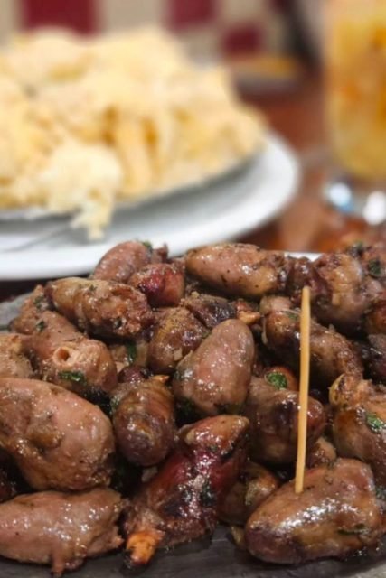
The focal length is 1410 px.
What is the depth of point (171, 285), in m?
0.387
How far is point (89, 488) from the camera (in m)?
0.346
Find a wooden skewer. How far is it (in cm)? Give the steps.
Pixel: (304, 388)
Edges: (298, 493), (307, 287)
Span in pixels = √((307 − 298)² + (493 − 287)²) = 206 px
True span ≈ 5.1 cm
Depth = focal length × true span ÷ span in pixels = 1410 × 5.1 ÷ 206 = 34.9 cm
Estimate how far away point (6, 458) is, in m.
0.358
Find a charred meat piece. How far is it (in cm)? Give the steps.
Pixel: (186, 488)
Edges: (130, 564), (240, 417)
Span in pixels = √((240 − 130)² + (564 − 417)²) = 184 px
True span ≈ 4.5 cm
Depth = focal length × true span ÷ span in pixels = 1410 × 4.5 ÷ 184 = 34.5 cm
